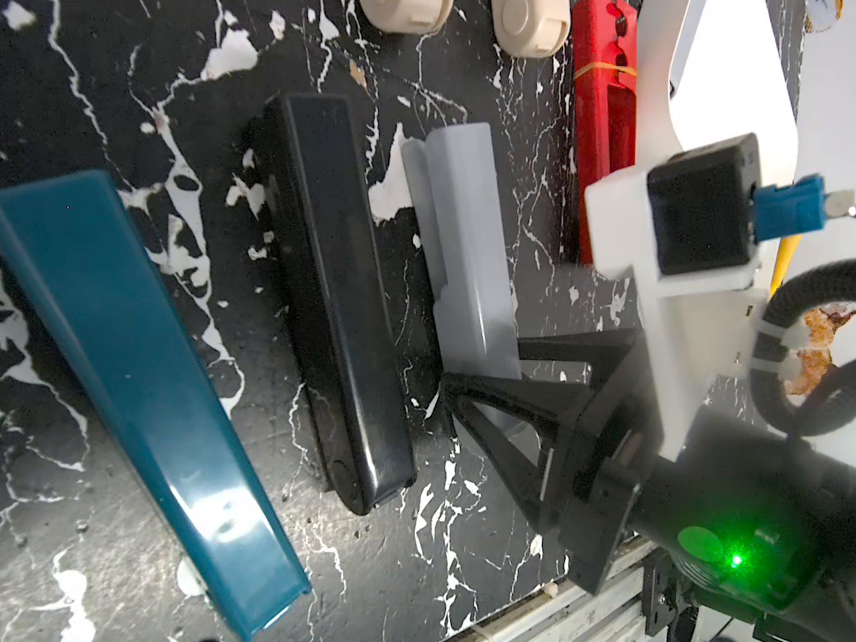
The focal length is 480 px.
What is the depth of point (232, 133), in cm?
16.6
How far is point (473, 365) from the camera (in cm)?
22.2
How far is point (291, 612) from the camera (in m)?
0.198
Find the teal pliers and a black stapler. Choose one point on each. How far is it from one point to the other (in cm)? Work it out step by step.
Teal pliers: pixel (142, 397), depth ≈ 12.5 cm
Black stapler: pixel (336, 307), depth ≈ 16.2 cm
Gap across the image ≈ 4.9 cm
Depth gap = 16.2 - 12.5 = 3.7 cm
Total distance = sqrt(gap across the image^2 + depth gap^2) = sqrt(4.9^2 + 3.7^2) = 6.1 cm
